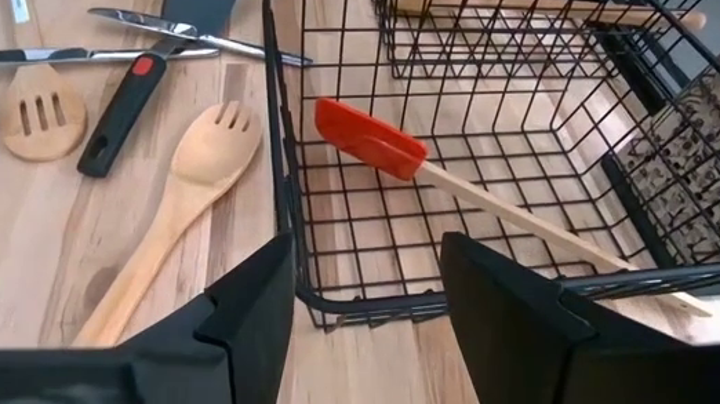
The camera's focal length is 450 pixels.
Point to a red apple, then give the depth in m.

red apple not visible

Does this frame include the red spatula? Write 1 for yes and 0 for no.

1

